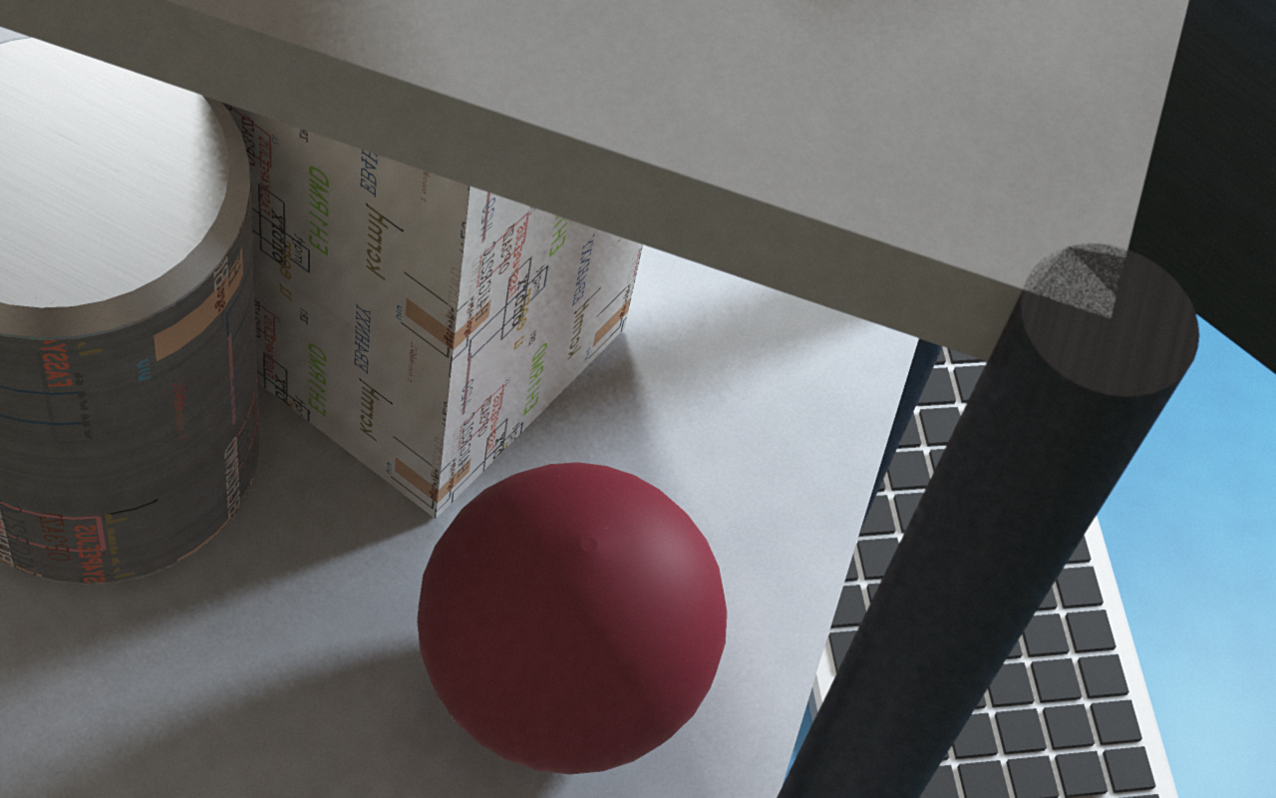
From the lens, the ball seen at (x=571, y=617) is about 44 cm away.
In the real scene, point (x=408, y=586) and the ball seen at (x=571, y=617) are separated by 8 cm, point to point.
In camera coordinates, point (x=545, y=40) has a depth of 23 cm.
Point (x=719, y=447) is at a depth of 54 cm.
